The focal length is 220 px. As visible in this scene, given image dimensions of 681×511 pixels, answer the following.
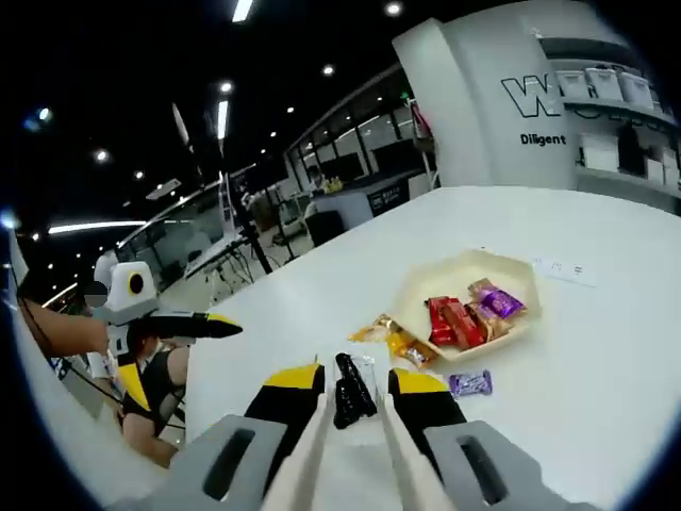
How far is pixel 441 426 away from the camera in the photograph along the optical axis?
55mm

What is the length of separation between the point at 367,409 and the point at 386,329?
161 mm

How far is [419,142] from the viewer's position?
2.227 metres

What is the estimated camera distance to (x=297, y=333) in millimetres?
361

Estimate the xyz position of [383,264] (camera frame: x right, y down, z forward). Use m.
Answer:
(0.065, -0.003, 0.487)

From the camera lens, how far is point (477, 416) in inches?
5.83

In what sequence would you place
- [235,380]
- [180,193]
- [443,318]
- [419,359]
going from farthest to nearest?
[180,193] → [235,380] → [443,318] → [419,359]

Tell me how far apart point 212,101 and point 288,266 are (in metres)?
3.186

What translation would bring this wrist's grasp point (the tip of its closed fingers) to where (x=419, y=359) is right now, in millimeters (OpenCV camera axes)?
(62, 49, 101)

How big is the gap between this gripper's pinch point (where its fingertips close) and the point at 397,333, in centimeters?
14.9

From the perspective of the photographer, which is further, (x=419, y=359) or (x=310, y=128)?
(x=310, y=128)

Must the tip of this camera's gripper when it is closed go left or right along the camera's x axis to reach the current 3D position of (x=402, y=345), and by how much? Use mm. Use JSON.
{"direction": "right", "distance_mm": 47}

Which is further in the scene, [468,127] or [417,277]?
[468,127]

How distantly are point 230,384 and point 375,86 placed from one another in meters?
4.276

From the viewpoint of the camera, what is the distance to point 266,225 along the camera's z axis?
4308 millimetres

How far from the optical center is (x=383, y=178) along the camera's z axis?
2.406 meters

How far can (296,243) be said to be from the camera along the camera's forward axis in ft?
13.358

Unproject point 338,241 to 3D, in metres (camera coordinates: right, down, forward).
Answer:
(-0.050, -0.084, 0.754)

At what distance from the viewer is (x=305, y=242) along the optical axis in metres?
3.906

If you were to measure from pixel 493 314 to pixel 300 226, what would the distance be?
4.538m

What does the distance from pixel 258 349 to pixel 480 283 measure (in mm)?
373

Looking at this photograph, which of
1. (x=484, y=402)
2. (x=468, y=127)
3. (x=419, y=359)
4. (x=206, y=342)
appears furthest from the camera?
(x=468, y=127)

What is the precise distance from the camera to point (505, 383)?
16.3 cm

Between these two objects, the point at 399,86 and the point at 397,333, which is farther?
the point at 399,86

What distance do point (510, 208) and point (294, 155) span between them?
5816mm

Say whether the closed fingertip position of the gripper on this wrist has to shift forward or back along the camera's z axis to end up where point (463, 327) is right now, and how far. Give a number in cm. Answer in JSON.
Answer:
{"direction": "forward", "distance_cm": 9.5}

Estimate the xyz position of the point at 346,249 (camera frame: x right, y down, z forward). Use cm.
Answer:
(-2.2, -4.8, 65.1)
